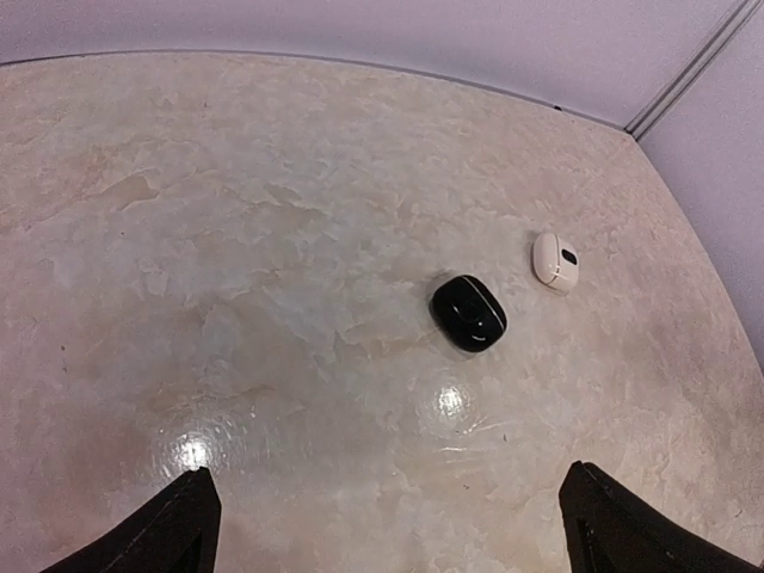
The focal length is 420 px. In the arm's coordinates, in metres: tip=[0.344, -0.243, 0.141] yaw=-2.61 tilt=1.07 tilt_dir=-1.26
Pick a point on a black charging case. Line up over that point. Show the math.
Black charging case: at (468, 313)
Where the gripper would land: (297, 512)
Error right in the image ≈ 0.101 m
Error up in the image ≈ 0.125 m
Image right, in the arm's axes = (cos(yaw), sin(yaw)) = (cos(-2.61), sin(-2.61)) = (-0.862, -0.507)
Image up, in the arm's axes = (-sin(yaw), cos(yaw)) = (0.507, -0.862)
Move = error right * image right + error up * image up = 0.101 * (-0.862, -0.507) + 0.125 * (0.507, -0.862) = (-0.024, -0.159) m
Goal = tip + move = (0.344, -0.243) + (-0.024, -0.159) = (0.320, -0.402) m
Distance to move = sqrt((-0.024)^2 + (-0.159)^2) = 0.161 m
Already lined up (within 0.02 m)? 0.161 >= 0.02, so no
